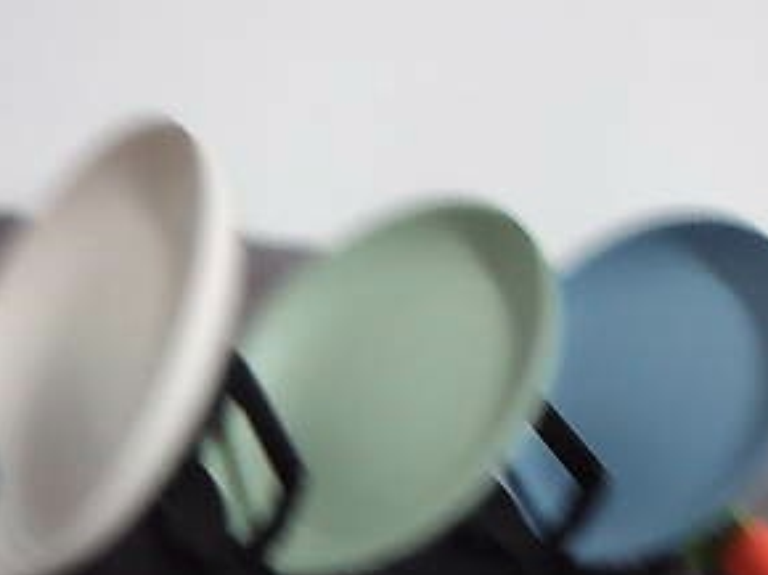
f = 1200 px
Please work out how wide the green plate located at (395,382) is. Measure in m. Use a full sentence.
Side to side, the width of the green plate located at (395,382) is about 0.185 m.
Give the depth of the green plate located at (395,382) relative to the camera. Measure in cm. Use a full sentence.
Seen from the camera, the green plate located at (395,382) lies at a depth of 56.9 cm.
